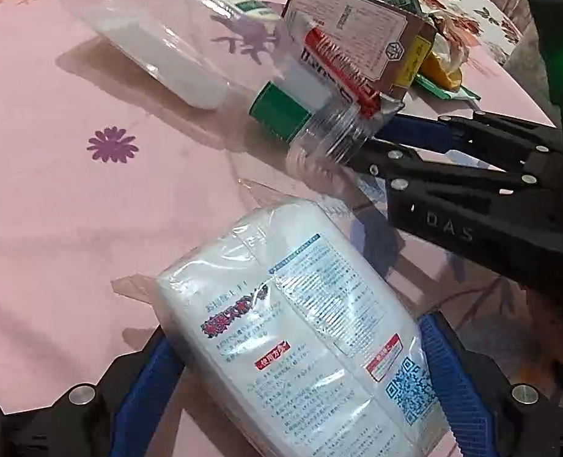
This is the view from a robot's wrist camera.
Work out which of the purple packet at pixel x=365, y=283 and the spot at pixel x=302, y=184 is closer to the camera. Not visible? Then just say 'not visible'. not visible
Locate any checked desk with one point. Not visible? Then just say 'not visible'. not visible
What distance separates the white packet at pixel x=310, y=366 from the camera? Not visible? Then just say 'not visible'. Approx. 92 millimeters
Depth estimate for the spot at pixel x=455, y=363, please. Approx. 84 millimeters
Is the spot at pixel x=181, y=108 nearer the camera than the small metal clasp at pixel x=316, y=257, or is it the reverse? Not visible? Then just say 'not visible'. not visible
Looking at this photo, what's the depth of the spot at pixel x=96, y=170? Approx. 160 millimeters
